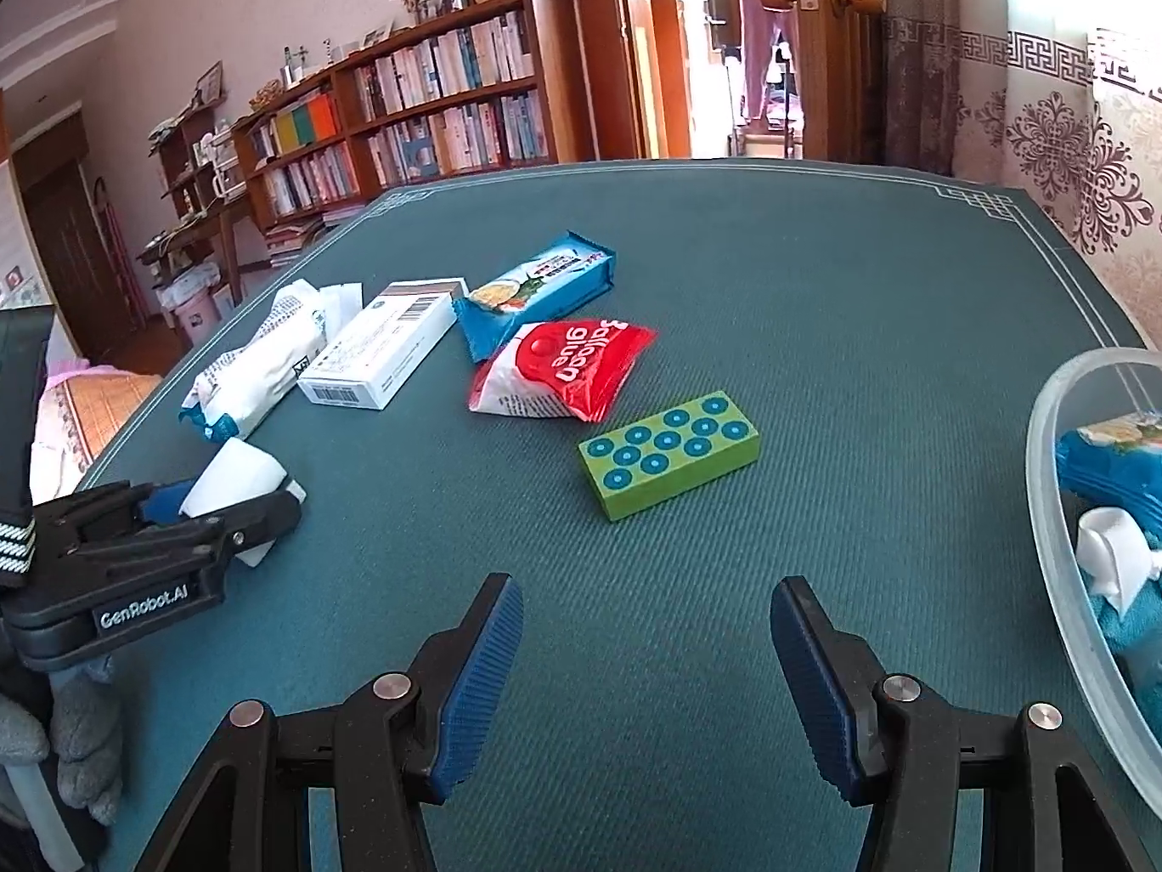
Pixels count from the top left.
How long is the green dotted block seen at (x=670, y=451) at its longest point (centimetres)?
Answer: Roughly 6.1 centimetres.
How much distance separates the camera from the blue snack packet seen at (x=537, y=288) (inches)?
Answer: Roughly 10.6 inches.
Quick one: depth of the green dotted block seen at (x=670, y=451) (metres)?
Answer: Roughly 0.182 metres.
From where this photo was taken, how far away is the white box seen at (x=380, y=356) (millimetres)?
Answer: Roughly 247 millimetres.
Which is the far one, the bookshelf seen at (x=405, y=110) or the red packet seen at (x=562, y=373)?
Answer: The bookshelf.
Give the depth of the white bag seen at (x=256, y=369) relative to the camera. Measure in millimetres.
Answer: Roughly 240 millimetres.
